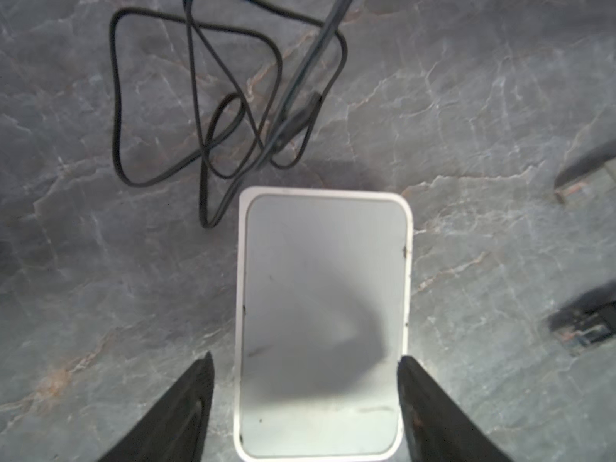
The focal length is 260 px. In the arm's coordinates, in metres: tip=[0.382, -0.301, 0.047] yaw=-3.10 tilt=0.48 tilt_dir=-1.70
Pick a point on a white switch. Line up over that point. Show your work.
White switch: at (324, 312)
Spot straight below the gripper: (294, 362)
Gap right in the picture ≈ 0.013 m
Gap up in the picture ≈ 0.018 m
Picture right, in the arm's axes = (cos(yaw), sin(yaw)) = (cos(-3.10), sin(-3.10)) = (-0.999, -0.042)
Picture up, in the arm's axes = (-sin(yaw), cos(yaw)) = (0.042, -0.999)
Move = gap right * picture right + gap up * picture up = 0.013 * (-0.999, -0.042) + 0.018 * (0.042, -0.999) = (-0.012, -0.019) m
New position = tip + move = (0.382, -0.301) + (-0.012, -0.019) = (0.370, -0.320) m
Length of the move = sqrt((-0.012)^2 + (-0.019)^2) = 0.022 m
Already lined up (within 0.02 m)? 0.022 >= 0.02, so no
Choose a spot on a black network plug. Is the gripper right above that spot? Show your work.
Black network plug: at (601, 323)
Spot straight below the gripper: (294, 362)
Gap right in the picture ≈ 0.154 m
Gap up in the picture ≈ 0.006 m
Picture right, in the arm's axes = (cos(yaw), sin(yaw)) = (cos(-3.10), sin(-3.10)) = (-0.999, -0.042)
Picture up, in the arm's axes = (-sin(yaw), cos(yaw)) = (0.042, -0.999)
Move = gap right * picture right + gap up * picture up = 0.154 * (-0.999, -0.042) + 0.006 * (0.042, -0.999) = (-0.154, -0.012) m
New position = tip + move = (0.382, -0.301) + (-0.154, -0.012) = (0.228, -0.313) m
Length of the move = sqrt((-0.154)^2 + (-0.012)^2) = 0.154 m
Lined up (within 0.02 m)? 0.154 >= 0.02, so no
